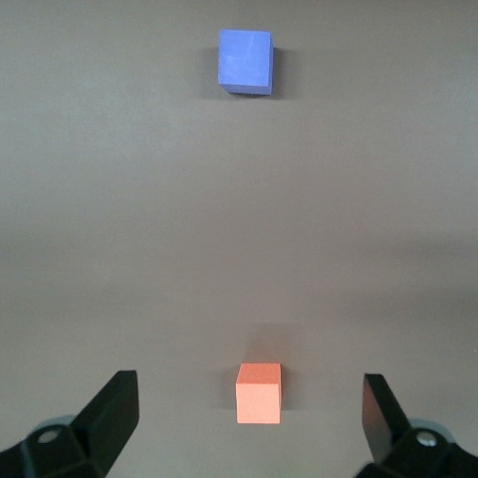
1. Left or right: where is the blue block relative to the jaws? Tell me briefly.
Left, judging by the image.
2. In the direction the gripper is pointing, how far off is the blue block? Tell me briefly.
It's 12.3 inches.
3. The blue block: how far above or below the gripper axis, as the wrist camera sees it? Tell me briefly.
Nudge it 9.7 inches up.
